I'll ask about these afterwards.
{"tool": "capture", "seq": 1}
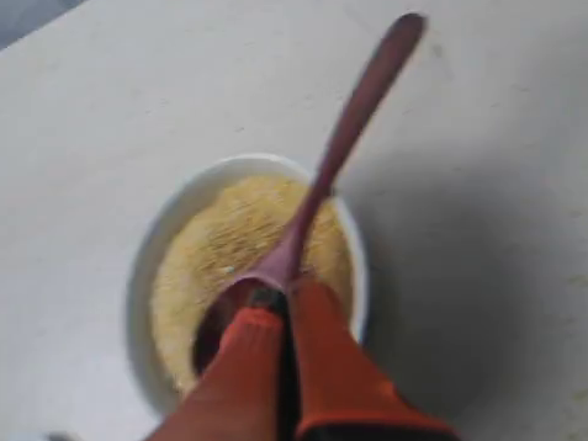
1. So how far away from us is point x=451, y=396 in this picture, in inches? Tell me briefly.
Looks like 9.9 inches.
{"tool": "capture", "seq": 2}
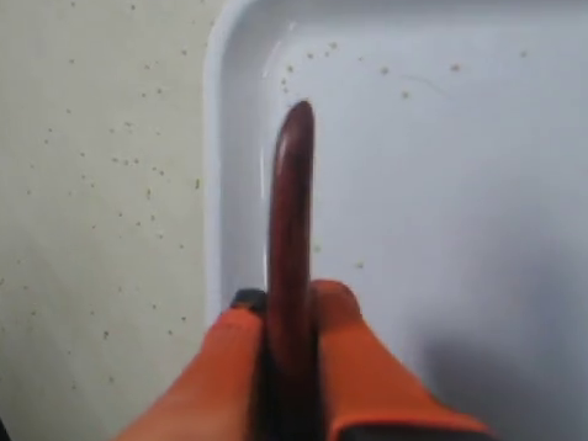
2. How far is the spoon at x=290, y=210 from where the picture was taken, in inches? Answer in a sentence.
I'd say 3.4 inches.
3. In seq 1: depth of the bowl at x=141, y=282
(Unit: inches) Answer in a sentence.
The camera is 11.4 inches from the bowl at x=141, y=282.
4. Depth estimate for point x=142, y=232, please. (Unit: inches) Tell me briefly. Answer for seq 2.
10.0 inches from the camera.
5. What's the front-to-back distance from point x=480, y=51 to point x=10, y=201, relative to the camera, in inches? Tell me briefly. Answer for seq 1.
By about 7.2 inches.
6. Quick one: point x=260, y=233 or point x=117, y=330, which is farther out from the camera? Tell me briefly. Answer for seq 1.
point x=117, y=330
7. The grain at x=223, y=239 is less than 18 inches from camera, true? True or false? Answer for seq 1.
true
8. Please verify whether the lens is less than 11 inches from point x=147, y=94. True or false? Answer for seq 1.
false
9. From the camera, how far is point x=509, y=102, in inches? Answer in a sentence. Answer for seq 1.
Its depth is about 10.6 inches.
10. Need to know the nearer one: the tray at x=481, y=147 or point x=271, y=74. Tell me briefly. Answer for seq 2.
Going with the tray at x=481, y=147.
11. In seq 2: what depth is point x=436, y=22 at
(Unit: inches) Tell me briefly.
5.9 inches.
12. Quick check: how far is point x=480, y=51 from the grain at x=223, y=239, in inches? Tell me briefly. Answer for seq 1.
roughly 5.8 inches
